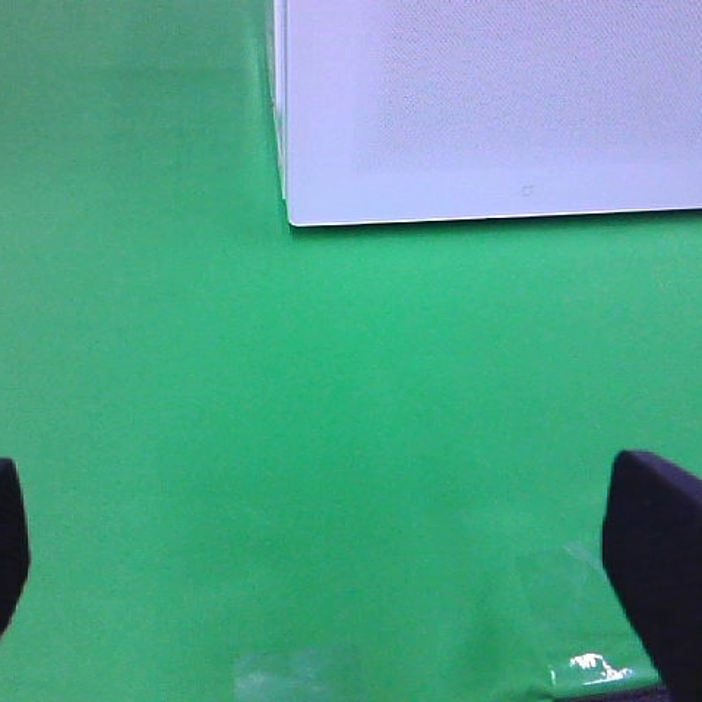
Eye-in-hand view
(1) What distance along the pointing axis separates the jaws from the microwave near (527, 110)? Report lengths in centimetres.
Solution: 40.2 centimetres
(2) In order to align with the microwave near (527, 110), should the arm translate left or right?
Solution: Right
